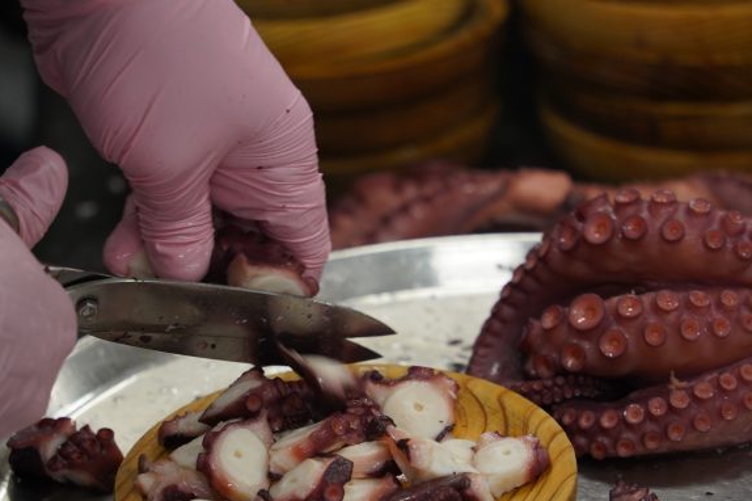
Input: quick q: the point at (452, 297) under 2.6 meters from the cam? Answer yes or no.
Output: Yes
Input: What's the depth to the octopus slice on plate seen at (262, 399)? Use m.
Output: 0.865
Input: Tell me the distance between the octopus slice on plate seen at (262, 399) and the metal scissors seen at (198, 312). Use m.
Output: 0.050
